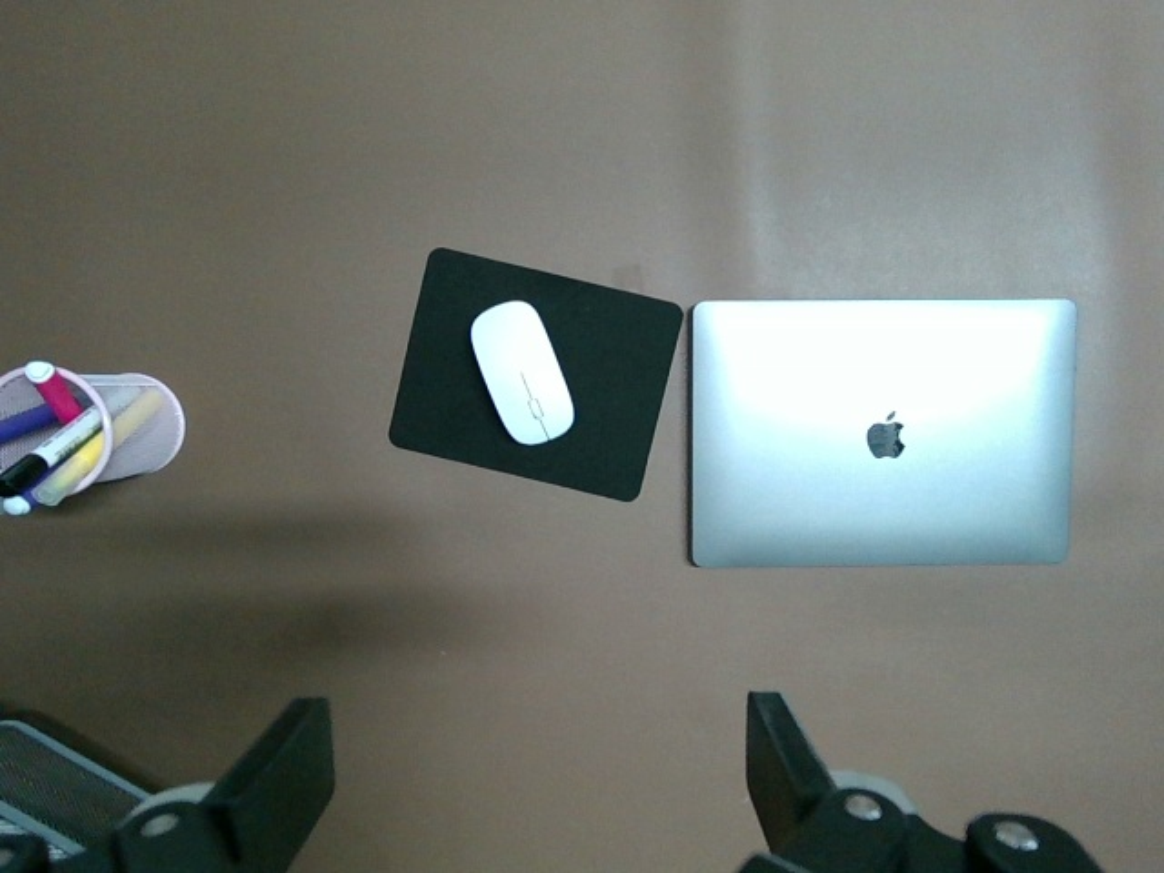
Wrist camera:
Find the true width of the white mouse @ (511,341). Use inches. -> 2.2 inches
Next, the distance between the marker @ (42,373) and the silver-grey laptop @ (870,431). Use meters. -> 0.585 meters
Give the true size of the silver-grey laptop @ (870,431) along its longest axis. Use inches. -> 11.8 inches
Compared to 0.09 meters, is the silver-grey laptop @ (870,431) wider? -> yes
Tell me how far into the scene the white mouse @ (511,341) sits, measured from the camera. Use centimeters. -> 53.5 centimeters
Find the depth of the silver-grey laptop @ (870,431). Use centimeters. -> 55.3 centimeters
